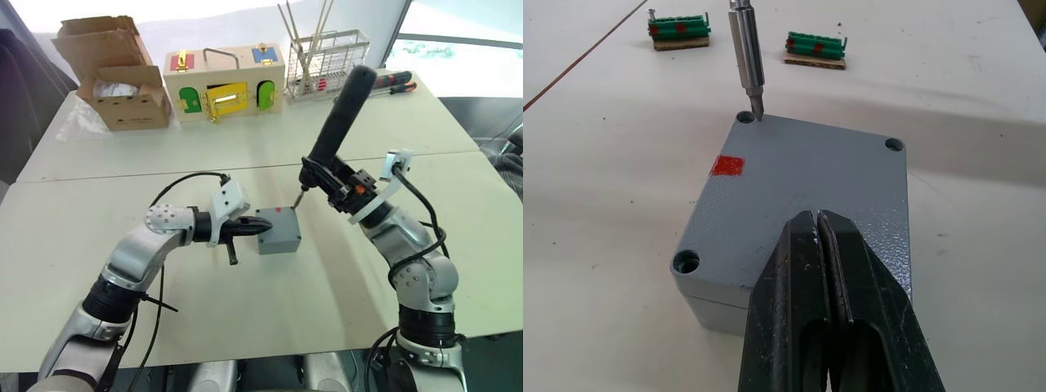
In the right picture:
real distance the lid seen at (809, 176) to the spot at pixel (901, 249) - 40 mm
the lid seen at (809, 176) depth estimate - 117 mm
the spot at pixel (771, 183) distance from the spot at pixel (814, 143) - 26 mm
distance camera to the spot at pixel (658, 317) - 135 mm
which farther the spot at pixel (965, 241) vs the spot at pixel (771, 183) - the spot at pixel (965, 241)
